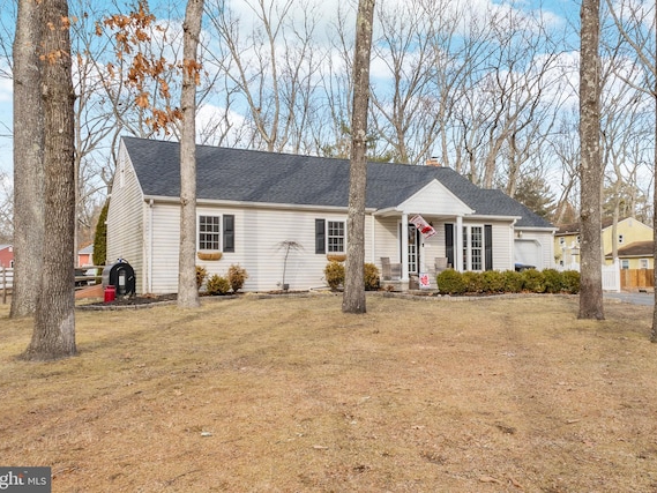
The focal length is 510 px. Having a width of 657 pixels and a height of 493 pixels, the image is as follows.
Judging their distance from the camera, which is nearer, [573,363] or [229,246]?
[573,363]

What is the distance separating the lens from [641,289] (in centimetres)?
2380

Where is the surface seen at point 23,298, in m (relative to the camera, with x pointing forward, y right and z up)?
(10.40, -6.17, -1.05)

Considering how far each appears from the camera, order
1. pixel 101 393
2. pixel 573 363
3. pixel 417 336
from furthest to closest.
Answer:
1. pixel 417 336
2. pixel 573 363
3. pixel 101 393

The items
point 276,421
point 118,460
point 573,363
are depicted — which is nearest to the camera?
point 118,460

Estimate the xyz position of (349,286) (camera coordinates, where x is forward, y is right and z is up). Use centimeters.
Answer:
(1048, 43, -84)

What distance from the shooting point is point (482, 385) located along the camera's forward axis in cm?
500

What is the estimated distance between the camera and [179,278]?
1195 cm

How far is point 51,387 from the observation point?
16.6 ft

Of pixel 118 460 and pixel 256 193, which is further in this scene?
pixel 256 193

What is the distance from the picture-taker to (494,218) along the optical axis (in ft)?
65.6

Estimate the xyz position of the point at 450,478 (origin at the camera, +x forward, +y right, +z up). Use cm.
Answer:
(290, 71, -134)

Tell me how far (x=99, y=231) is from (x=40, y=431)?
823 inches

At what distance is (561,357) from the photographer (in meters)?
6.36

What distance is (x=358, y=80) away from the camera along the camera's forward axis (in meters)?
10.6

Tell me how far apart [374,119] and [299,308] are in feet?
77.0

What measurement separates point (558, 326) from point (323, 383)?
557cm

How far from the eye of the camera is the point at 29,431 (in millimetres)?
3807

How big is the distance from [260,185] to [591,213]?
450 inches

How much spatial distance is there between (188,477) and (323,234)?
15129mm

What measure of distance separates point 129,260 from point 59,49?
38.0 feet

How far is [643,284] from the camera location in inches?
1124

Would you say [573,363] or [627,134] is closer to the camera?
[573,363]
